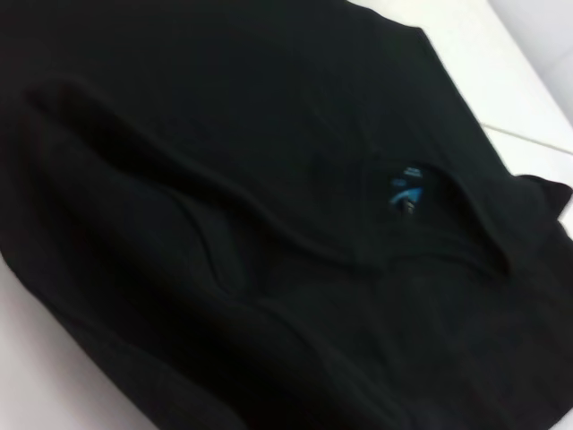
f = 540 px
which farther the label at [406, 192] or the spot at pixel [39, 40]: the label at [406, 192]
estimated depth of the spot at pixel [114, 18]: 0.31m
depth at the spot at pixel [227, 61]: 0.36m
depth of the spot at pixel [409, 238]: 0.37m
